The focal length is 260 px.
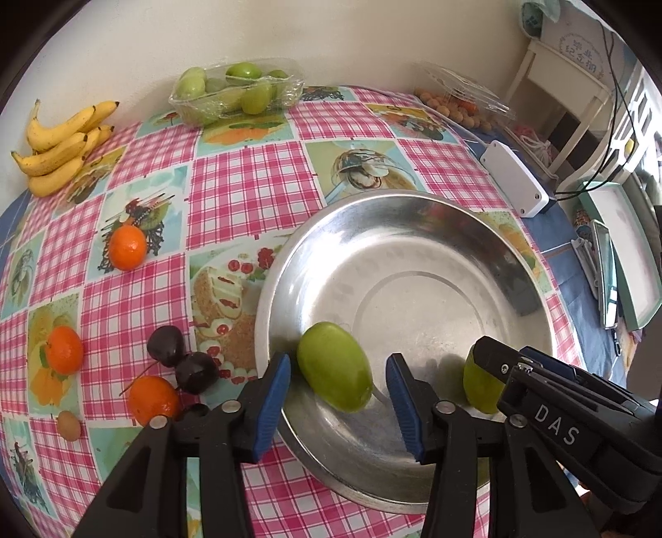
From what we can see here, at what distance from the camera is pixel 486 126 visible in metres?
0.347

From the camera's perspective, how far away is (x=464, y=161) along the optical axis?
288 millimetres

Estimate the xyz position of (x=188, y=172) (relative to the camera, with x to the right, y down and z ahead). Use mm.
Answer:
(-155, -125, 213)

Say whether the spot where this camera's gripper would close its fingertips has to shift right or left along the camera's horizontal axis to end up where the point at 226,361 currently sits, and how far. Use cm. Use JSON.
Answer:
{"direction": "left", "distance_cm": 7.1}

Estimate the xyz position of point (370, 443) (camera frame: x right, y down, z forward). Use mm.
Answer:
(22, 97, 141)

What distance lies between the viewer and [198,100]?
204 mm

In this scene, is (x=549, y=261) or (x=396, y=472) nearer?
(x=396, y=472)

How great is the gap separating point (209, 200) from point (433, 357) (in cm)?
23.1

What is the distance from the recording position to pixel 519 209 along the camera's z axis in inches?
10.26

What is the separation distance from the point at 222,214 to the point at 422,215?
17.1 cm

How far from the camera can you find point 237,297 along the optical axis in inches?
6.70

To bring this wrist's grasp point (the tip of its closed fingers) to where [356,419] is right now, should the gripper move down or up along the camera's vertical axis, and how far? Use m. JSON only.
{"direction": "down", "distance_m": 0.046}

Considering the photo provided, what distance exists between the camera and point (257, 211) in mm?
203

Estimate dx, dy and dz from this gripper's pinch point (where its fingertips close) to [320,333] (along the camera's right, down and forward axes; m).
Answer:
(-0.008, -0.013, 0.003)

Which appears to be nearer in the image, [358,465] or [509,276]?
[358,465]

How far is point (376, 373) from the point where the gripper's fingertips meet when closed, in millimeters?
46

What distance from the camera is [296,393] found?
5.36 inches

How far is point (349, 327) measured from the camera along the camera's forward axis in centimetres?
17.2

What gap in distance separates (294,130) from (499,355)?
0.299 m

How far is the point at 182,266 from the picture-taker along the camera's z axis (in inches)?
6.79

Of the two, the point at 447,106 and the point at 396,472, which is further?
the point at 447,106

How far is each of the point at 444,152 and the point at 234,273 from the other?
0.997ft

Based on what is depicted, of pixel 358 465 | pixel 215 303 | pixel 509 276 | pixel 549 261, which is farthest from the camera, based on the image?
pixel 549 261

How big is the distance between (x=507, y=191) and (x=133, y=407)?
444 millimetres

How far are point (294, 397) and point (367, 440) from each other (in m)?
0.056

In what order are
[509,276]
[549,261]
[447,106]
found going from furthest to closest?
1. [447,106]
2. [549,261]
3. [509,276]

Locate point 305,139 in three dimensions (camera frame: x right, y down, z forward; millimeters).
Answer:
(-34, -173, 250)
